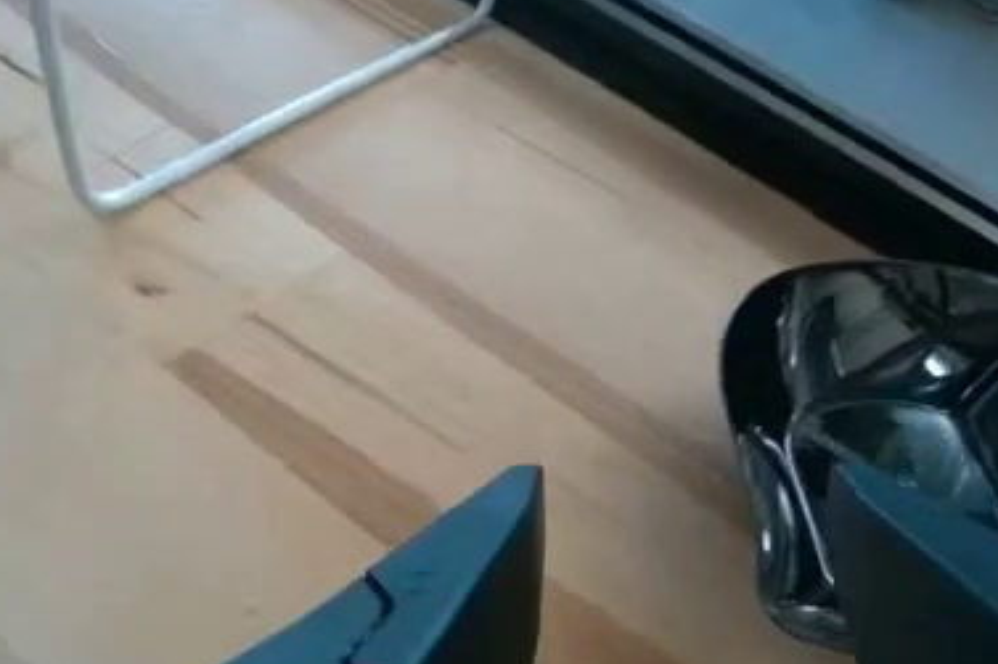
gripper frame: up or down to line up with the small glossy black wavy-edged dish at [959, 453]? Down
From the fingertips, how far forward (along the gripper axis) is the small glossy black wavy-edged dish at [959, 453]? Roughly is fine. Roughly 51 mm
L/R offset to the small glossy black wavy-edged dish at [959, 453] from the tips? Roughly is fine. Right 56 mm
